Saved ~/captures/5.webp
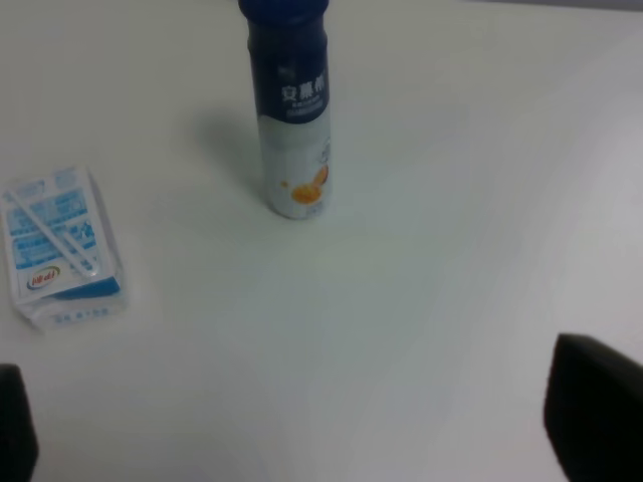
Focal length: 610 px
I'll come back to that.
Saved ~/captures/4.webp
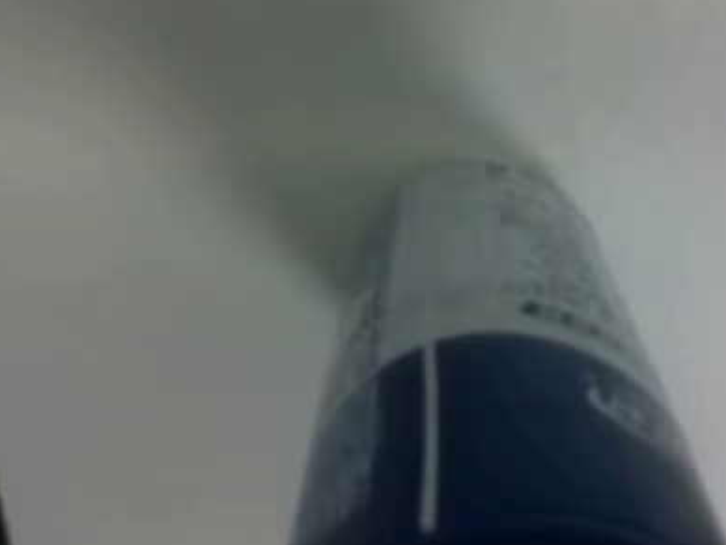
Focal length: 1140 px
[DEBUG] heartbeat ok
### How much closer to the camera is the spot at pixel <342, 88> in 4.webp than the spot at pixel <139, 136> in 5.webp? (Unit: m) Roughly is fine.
0.28 metres.

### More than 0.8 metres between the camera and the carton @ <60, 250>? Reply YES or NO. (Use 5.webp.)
NO.

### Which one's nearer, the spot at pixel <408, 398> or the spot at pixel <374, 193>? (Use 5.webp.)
The spot at pixel <408, 398>.

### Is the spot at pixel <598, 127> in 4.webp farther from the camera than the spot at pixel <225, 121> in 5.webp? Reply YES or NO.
NO.

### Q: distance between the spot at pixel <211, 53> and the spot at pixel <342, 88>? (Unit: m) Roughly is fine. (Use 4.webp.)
About 0.03 metres.

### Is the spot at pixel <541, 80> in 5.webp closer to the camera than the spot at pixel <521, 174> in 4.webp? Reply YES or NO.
NO.

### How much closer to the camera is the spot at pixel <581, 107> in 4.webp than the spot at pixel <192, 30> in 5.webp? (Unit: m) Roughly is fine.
0.36 metres.

